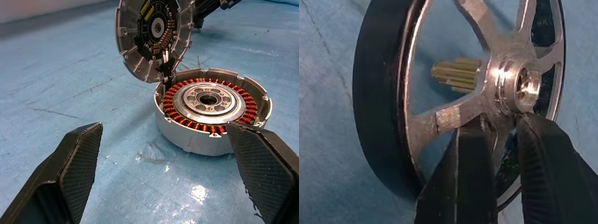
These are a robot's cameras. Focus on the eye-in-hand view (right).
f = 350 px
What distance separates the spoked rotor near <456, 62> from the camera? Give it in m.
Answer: approximately 0.113 m
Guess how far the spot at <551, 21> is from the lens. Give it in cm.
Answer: approximately 12.3 cm
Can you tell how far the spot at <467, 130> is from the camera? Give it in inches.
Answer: approximately 3.2 in
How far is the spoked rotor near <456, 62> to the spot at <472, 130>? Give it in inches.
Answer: approximately 1.5 in
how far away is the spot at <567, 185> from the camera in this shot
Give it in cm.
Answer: approximately 6.9 cm
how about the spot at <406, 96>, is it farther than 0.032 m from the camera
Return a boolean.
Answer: true
